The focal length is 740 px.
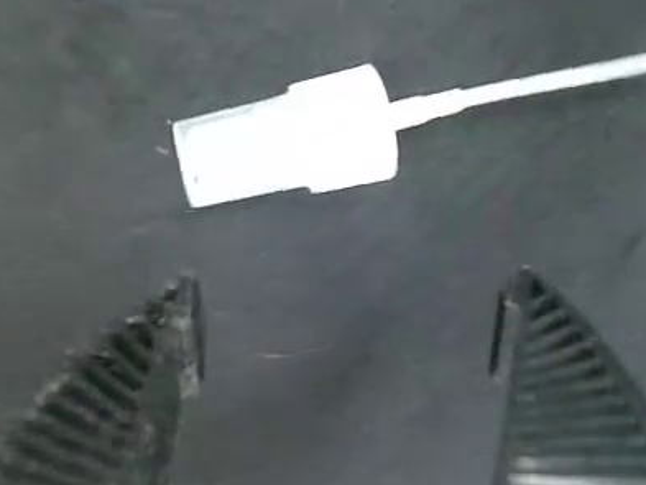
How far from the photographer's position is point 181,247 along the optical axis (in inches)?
6.50

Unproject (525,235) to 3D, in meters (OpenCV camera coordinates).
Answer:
(0.051, -0.002, 0.191)

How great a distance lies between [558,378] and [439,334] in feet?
0.325

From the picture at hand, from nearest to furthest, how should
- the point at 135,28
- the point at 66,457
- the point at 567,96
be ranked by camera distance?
the point at 66,457
the point at 135,28
the point at 567,96

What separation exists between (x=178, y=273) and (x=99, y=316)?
0.020 metres

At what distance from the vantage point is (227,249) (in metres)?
0.169

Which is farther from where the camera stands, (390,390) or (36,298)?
(390,390)

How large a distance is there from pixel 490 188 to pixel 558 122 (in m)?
0.021

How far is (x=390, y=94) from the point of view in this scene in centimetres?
16.1

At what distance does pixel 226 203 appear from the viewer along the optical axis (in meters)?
0.162

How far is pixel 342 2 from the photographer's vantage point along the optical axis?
0.148 metres

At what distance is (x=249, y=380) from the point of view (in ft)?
0.624

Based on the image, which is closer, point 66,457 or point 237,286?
point 66,457

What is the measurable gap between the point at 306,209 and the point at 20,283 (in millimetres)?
65

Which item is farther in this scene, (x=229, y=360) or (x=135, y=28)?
(x=229, y=360)

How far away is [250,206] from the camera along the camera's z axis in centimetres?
16.4

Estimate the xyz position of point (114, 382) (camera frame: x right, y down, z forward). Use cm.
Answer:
(-2.9, 1.9, 10.3)

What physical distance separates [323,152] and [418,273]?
4.5 cm

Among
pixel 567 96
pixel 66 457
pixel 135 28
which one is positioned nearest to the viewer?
pixel 66 457

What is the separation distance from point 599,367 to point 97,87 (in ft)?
0.329

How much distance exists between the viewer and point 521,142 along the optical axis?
0.177 m

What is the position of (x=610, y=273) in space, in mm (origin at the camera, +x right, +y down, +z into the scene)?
(76, 8, 206)

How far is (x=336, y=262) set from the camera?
17.9 cm
